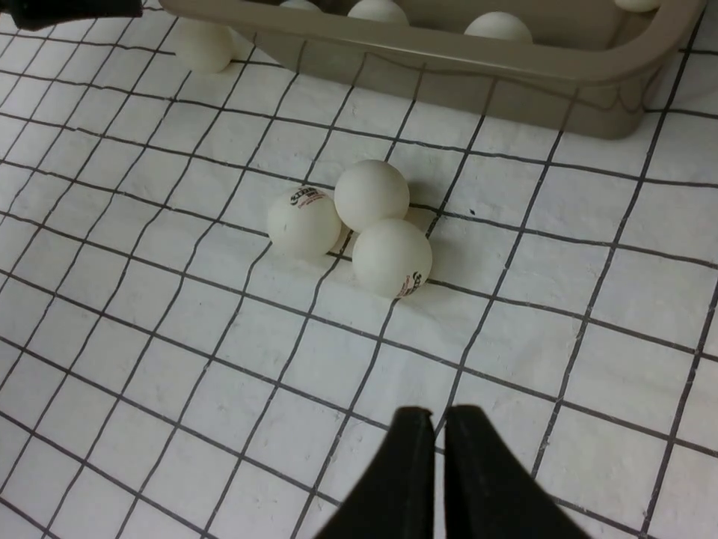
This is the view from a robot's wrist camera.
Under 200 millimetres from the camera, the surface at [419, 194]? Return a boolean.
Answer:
False
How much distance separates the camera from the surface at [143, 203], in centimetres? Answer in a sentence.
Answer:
Along the camera's viewing axis, the surface at [143, 203] is 46.6 centimetres out.
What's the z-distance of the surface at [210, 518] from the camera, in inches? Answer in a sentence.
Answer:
Relative to the camera, the surface at [210, 518] sits at a depth of 13.6 inches.
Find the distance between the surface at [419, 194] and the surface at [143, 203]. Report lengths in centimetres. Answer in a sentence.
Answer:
The surface at [419, 194] and the surface at [143, 203] sit about 19.7 centimetres from each other.
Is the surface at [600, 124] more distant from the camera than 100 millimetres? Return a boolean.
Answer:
True
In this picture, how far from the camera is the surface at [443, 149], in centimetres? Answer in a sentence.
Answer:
The depth of the surface at [443, 149] is 38.3 centimetres.
